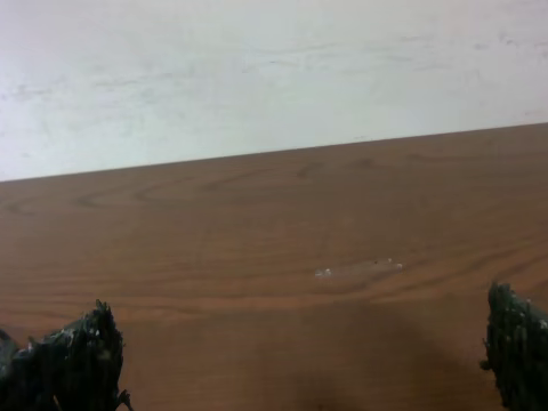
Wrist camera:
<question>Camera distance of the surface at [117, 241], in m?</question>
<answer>0.452 m.</answer>
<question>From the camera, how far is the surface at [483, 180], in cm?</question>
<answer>45.0 cm.</answer>
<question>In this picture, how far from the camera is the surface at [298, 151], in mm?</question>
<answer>603 mm.</answer>
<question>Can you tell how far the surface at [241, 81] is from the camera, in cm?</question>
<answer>56.0 cm.</answer>
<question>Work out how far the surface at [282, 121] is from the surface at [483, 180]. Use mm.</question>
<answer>303 mm.</answer>
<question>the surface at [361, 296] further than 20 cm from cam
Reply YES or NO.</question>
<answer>YES.</answer>
